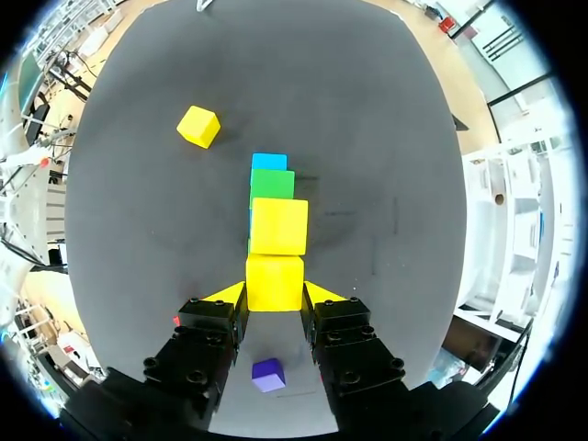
Answer this for the image: the spot at pixel (189,93) closer to the camera than the purple cube at (268,375)? Return a boolean.

False

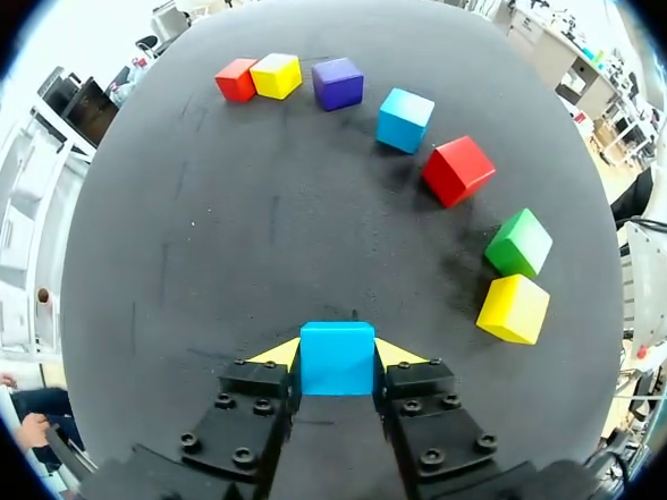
Answer this for the image: the spot at pixel (305,263) closer to the camera than the held blue cube at (337,369)? Return a boolean.

False

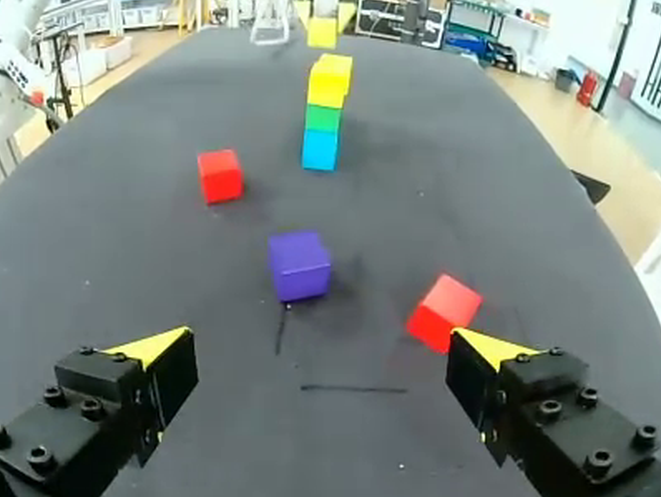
Answer this for the image: the purple cube at (301,263) closer to the camera than the spot at pixel (585,54)? Return a boolean.

True

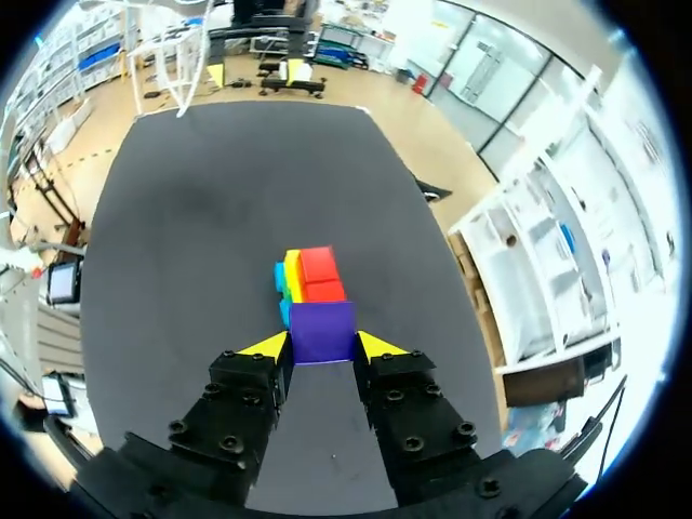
Answer this for the image: the spot at pixel (481,185) closer to the camera than the purple cube at (322,332)? Return a boolean.

False

